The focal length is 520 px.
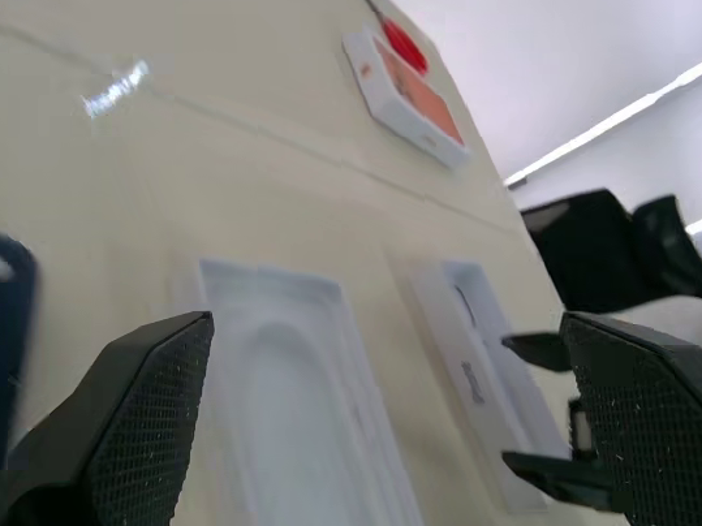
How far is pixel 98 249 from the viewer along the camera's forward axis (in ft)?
0.62

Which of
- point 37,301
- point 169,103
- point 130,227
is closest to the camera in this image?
point 37,301

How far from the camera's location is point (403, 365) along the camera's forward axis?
322mm

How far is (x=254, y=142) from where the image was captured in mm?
310

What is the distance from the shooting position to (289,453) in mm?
214

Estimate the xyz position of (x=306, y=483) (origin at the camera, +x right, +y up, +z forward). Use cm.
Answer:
(-1.9, -9.4, 21.4)

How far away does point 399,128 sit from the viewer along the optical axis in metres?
0.51

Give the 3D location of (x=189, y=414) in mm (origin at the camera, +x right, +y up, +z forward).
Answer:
(-28, -27, 88)

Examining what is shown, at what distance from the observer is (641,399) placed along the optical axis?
0.250 feet

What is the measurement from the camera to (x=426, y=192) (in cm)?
51.0

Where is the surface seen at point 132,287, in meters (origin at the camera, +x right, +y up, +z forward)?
(-0.083, -0.009, 0.193)

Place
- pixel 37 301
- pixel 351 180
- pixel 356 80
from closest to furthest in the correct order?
pixel 37 301
pixel 351 180
pixel 356 80

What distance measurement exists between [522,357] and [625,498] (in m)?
0.17

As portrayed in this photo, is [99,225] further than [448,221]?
No

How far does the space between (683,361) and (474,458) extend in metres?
0.29

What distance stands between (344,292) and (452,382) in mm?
125

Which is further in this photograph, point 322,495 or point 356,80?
point 356,80

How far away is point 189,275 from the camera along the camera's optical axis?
217 millimetres

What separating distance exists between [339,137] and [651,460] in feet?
1.19

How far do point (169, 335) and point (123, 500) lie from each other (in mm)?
27

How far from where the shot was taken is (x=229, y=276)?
0.24 m

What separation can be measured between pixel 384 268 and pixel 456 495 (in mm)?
155

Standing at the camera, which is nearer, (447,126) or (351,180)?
(351,180)
